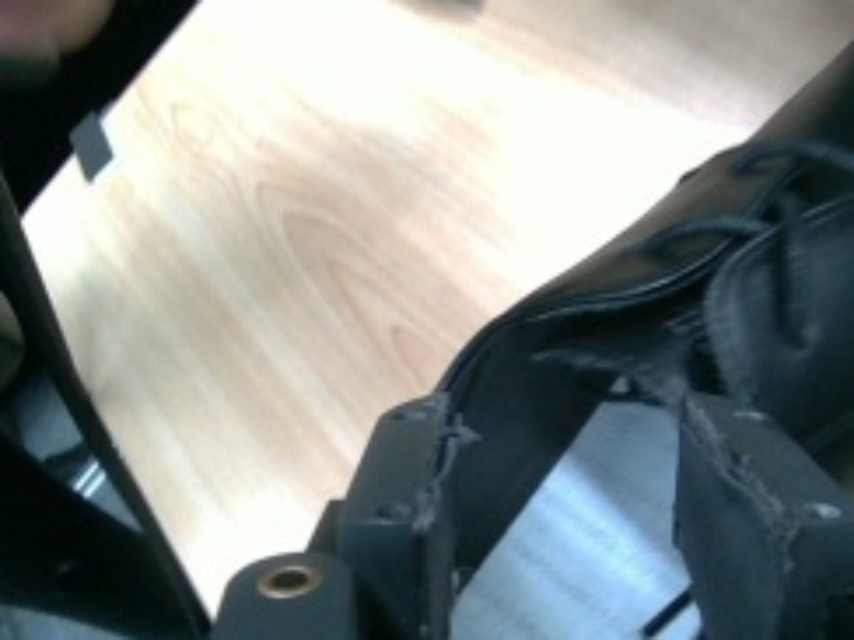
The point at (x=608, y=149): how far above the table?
0 millimetres
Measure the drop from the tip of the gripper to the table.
120 millimetres
